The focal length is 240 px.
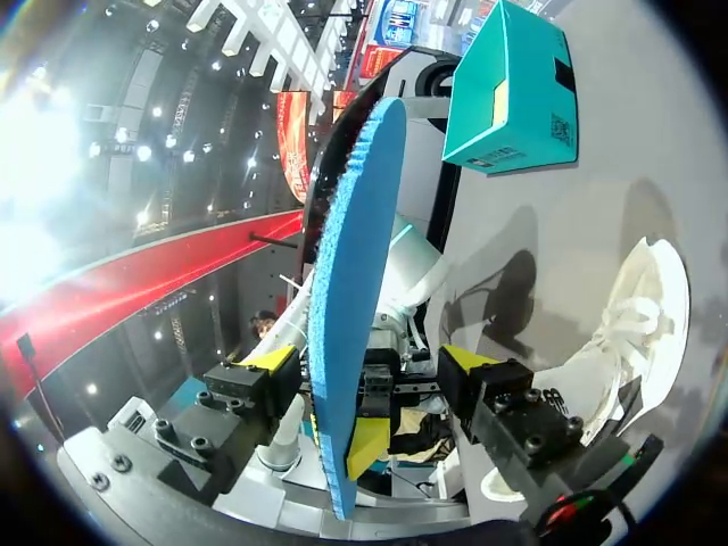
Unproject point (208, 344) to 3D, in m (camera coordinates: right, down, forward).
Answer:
(-3.760, 1.936, 4.518)

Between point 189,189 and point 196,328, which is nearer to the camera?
point 189,189

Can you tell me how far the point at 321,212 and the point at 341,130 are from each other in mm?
953

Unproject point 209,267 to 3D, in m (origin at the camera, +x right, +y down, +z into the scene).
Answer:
(-3.365, 0.130, 4.315)

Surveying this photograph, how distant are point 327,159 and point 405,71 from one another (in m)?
1.42

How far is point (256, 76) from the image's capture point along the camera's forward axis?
13.116 ft

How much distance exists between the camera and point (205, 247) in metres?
4.16

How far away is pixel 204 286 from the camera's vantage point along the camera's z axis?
4.40 m

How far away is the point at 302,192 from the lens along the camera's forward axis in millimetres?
4795

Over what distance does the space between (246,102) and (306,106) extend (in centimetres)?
153.3

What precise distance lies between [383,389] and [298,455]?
1.896 ft

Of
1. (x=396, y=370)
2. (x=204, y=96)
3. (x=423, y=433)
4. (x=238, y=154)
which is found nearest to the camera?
(x=396, y=370)

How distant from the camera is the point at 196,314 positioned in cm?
422.9

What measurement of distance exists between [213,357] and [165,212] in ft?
11.56

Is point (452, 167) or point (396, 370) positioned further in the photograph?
point (452, 167)

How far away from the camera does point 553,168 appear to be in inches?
11.87

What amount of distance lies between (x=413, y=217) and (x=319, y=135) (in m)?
3.41

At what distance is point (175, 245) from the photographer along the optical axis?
3.59 meters

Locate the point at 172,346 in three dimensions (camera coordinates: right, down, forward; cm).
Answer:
(-422.6, 182.2, 366.1)

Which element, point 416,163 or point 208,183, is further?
point 208,183

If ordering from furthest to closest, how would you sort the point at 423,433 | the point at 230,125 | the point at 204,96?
the point at 230,125
the point at 204,96
the point at 423,433

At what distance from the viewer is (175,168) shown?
129.41 inches

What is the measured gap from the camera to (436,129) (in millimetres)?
2282
